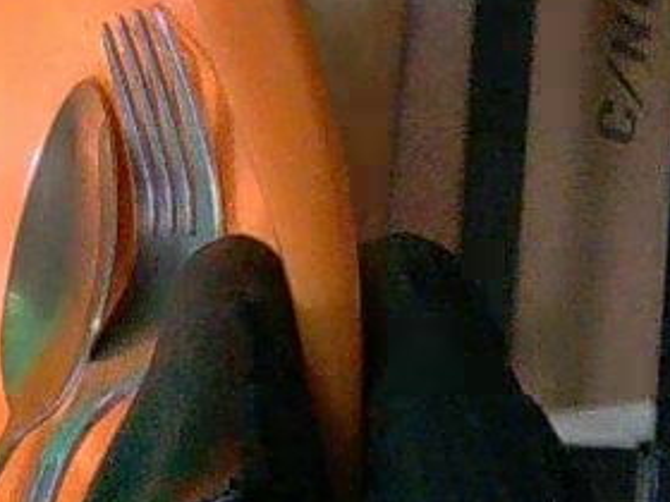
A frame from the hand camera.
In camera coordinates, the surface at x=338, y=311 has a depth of 74 millimeters.
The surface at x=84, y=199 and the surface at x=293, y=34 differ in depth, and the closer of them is the surface at x=293, y=34.
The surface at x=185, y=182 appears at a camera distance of 141 millimeters.
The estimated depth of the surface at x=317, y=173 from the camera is 76 millimeters.
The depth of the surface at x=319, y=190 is 76 millimeters.
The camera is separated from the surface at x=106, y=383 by 144 millimeters.
